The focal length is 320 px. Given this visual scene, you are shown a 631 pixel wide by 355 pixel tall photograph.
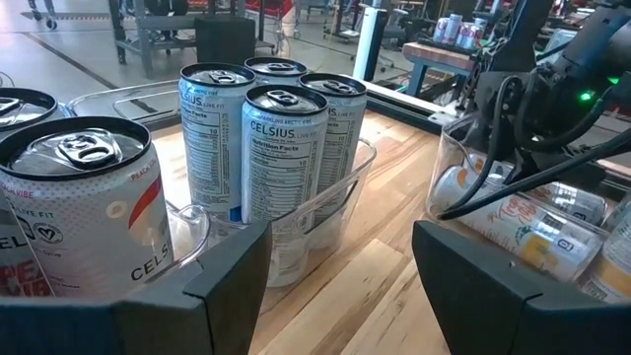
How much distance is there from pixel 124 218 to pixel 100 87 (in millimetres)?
3363

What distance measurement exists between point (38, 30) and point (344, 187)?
5.472 metres

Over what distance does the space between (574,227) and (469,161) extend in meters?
0.108

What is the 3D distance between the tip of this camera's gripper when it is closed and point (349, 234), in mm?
236

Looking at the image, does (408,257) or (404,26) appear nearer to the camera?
(408,257)

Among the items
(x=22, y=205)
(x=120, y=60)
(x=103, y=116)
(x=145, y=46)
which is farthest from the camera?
(x=120, y=60)

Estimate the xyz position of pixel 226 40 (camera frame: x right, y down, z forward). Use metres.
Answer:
(-0.937, -1.427, 3.259)

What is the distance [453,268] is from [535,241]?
27.8 centimetres

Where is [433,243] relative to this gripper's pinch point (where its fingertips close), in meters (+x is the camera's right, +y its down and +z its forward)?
(0.023, -0.001, -0.019)

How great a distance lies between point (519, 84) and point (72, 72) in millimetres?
3827

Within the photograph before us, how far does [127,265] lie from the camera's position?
141 mm

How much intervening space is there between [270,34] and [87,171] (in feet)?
16.579

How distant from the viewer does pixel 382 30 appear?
2357 mm

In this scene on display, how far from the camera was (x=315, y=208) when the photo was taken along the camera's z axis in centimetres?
23.0

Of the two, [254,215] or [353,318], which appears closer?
[254,215]

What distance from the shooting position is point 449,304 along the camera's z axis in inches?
3.28

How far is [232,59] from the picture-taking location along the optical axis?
3.402 metres

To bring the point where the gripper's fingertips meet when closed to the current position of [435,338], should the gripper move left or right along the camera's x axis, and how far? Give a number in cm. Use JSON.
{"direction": "right", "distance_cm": 8.3}

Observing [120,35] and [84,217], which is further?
[120,35]

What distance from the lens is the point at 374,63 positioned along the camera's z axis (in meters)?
2.490

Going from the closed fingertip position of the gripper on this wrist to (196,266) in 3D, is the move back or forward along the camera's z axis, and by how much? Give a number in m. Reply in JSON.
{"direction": "back", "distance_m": 0.038}

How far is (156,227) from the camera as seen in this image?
0.148 m

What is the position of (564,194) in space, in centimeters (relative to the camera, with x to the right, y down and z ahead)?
(23.9, 1.4, 30.7)

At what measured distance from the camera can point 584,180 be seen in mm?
296

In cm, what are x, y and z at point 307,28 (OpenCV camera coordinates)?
(-17.5, -253.1, 529.8)

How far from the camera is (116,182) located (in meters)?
0.122

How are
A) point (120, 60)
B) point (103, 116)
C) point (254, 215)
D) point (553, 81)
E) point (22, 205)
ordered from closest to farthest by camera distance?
1. point (22, 205)
2. point (103, 116)
3. point (254, 215)
4. point (553, 81)
5. point (120, 60)
